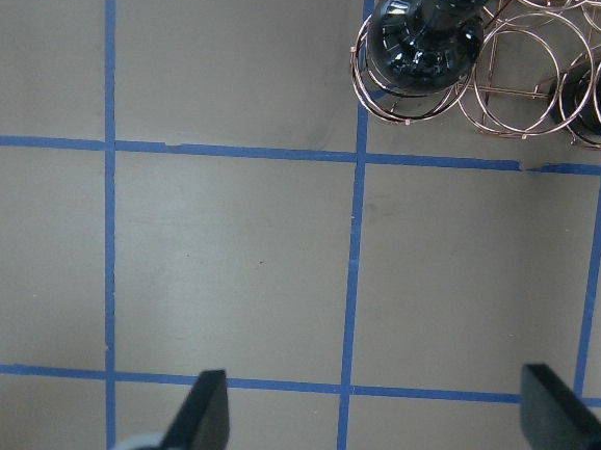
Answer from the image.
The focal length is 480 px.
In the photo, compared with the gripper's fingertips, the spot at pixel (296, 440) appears lower.
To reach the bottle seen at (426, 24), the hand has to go right.
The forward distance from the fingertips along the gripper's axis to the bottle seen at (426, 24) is 10.8 centimetres.
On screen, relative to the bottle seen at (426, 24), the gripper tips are lower.
